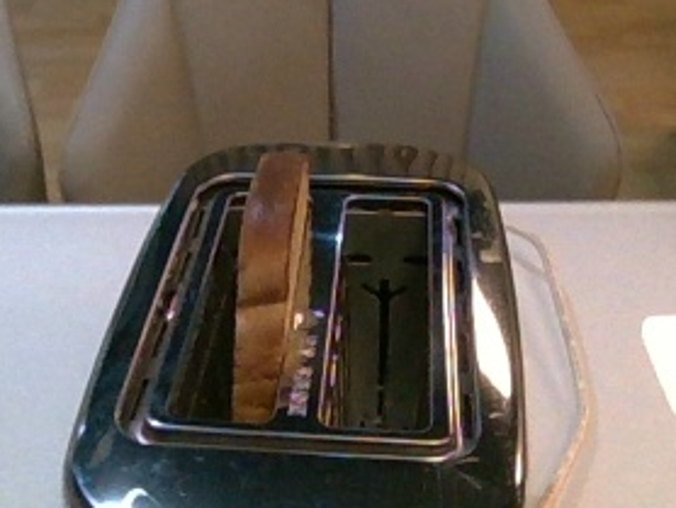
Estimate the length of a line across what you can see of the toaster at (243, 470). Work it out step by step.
Physical span ≈ 14.4 cm
Endpoints: (66, 470), (524, 470)
Span in the image = 524 - 66 = 458 px
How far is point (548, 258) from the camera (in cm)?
70.1
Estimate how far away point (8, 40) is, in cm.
90.7
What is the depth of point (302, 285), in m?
0.369
